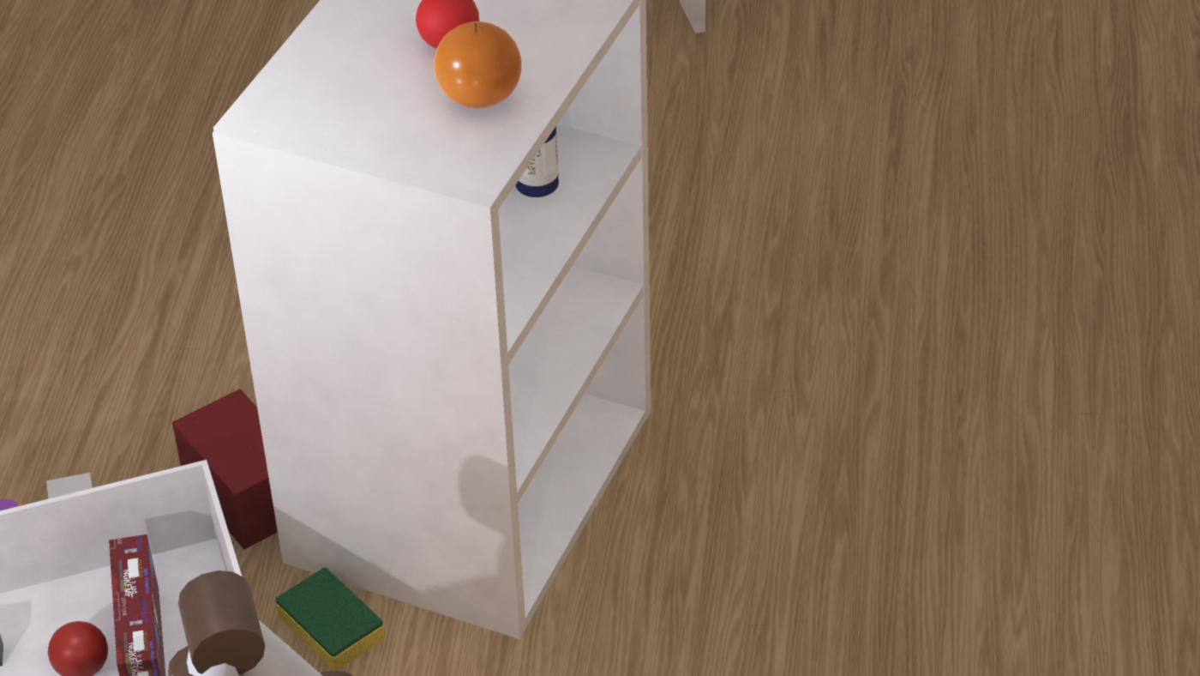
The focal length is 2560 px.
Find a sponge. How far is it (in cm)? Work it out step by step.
Position in the image: (330, 618)
Edges: (305, 643), (353, 594)
Size in the image = √((353 - 305)² + (643 - 594)²) = 69 px
True size ≈ 7.3 cm
Depth = focal length · true size / size in the image = 2560 · 7.3 / 69 = 270.8 cm
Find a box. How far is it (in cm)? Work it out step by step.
Position in the image: (136, 608)
Edges: (113, 608), (159, 604)
Size in the image = √((159 - 113)² + (608 - 604)²) = 46 px
True size ≈ 4.7 cm
Depth = focal length · true size / size in the image = 2560 · 4.7 / 46 = 261.6 cm
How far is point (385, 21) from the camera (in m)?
2.48
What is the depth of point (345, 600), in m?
2.70
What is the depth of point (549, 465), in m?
2.85
